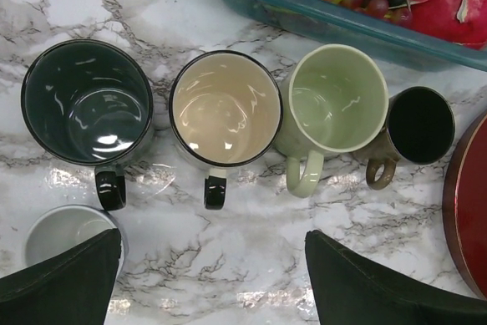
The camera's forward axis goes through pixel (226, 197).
Q: In centimeters, how far is the dark mug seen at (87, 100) from the fingertips along x, y and z, given camera axes x forward, y right, z down? Positive values mean it lies in that axis's positive direction from the fingertips.
A: [15.4, -12.3, -10.9]
